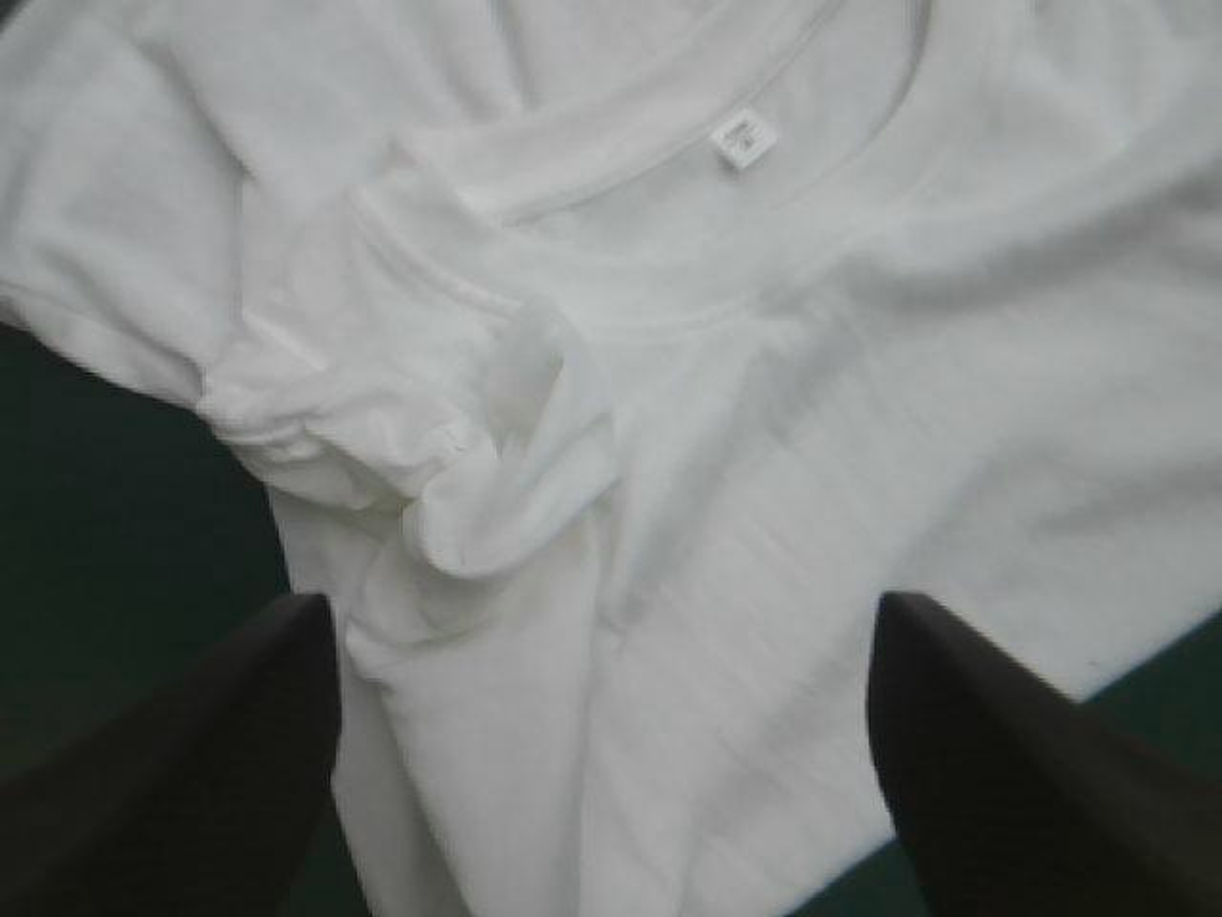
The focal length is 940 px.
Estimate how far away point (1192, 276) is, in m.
0.29
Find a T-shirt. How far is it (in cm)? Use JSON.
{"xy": [732, 339], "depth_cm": 26.8}
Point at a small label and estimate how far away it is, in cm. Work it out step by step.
Pixel: (745, 134)
Edges: (724, 157), (762, 119)
Apparent span = √((762 − 724)² + (157 − 119)²) = 54 px
True span ≈ 1.5 cm
Depth = focal length × true span / apparent span = 940 × 1.5 / 54 = 26.1 cm
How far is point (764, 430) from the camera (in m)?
0.27
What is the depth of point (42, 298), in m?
0.24
